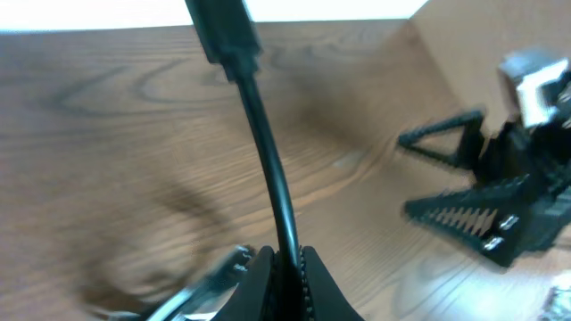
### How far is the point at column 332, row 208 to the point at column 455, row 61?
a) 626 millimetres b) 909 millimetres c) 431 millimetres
a) 626 millimetres

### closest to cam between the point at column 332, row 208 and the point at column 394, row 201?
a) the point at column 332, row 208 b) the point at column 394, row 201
a) the point at column 332, row 208

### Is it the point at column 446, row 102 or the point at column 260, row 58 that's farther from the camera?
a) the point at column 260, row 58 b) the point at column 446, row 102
b) the point at column 446, row 102

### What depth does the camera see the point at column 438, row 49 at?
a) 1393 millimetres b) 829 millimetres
b) 829 millimetres

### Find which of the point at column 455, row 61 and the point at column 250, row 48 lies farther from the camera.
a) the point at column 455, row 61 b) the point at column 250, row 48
a) the point at column 455, row 61

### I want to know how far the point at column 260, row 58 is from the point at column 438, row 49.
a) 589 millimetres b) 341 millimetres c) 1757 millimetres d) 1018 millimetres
a) 589 millimetres

